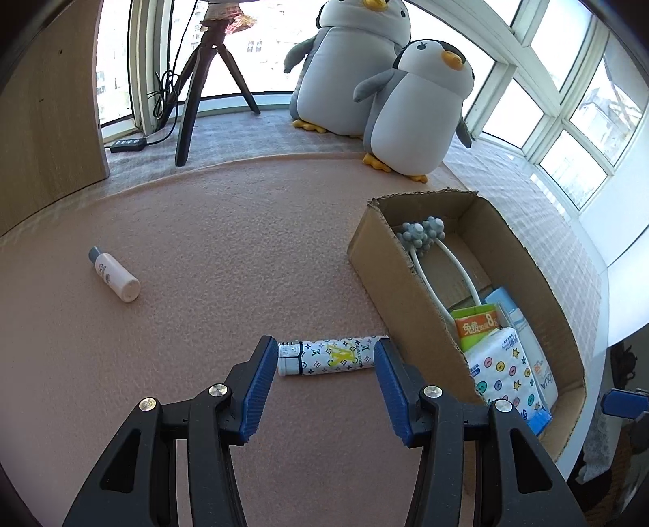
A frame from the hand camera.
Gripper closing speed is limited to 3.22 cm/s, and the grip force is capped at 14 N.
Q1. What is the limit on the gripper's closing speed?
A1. 3.22 cm/s

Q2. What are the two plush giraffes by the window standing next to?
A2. They're penguins, not giraffes; a tripod

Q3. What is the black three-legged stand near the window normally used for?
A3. Holding a camera or similar device steady

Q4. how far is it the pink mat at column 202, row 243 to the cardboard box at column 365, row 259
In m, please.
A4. 0.138

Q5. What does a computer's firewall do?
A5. It monitors network traffic and blocks connections that its rules don't allow.

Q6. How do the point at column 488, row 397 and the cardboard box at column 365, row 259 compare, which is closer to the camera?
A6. point at column 488, row 397

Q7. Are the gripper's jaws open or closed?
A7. Open

